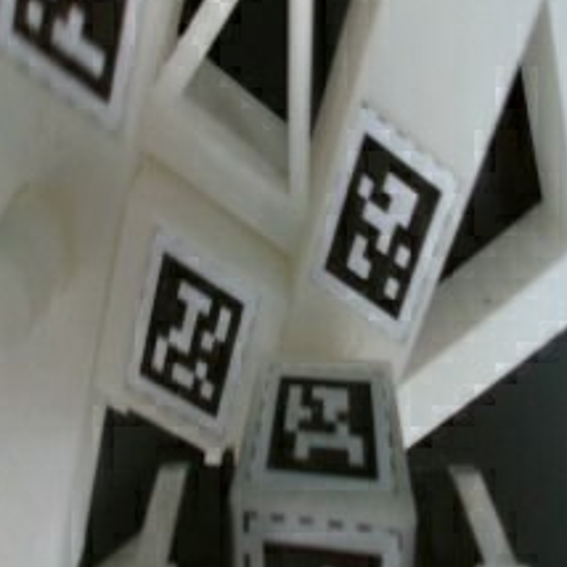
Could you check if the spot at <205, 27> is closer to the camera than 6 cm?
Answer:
nope
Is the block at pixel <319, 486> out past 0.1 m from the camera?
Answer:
nope
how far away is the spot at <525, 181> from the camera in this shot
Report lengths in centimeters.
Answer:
19 cm
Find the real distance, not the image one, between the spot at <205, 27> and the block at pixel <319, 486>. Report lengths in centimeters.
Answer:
6 cm
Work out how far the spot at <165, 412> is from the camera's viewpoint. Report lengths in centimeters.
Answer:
11 cm
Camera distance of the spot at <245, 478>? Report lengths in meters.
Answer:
0.07 m
